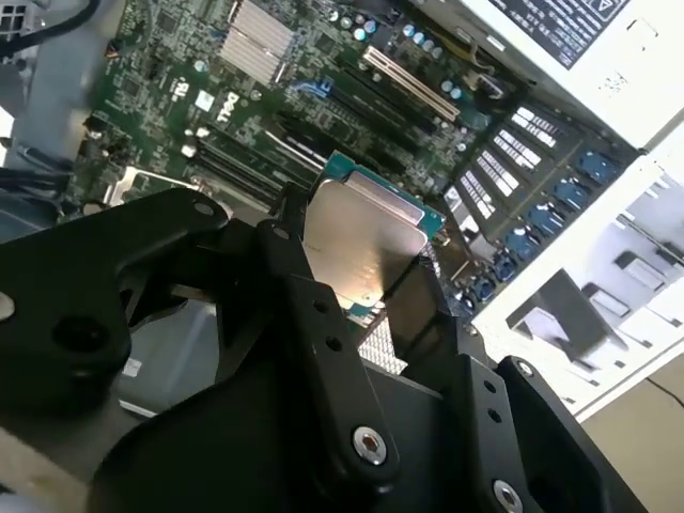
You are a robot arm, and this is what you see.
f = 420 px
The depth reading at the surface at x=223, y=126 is 35 cm.
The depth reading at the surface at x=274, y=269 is 9 cm.
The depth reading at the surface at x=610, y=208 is 22 cm.
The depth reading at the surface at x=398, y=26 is 31 cm.
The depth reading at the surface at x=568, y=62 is 19 cm.
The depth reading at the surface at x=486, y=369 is 10 cm.
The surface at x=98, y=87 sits 34 cm from the camera.
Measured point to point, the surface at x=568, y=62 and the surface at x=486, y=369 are 16 cm apart.
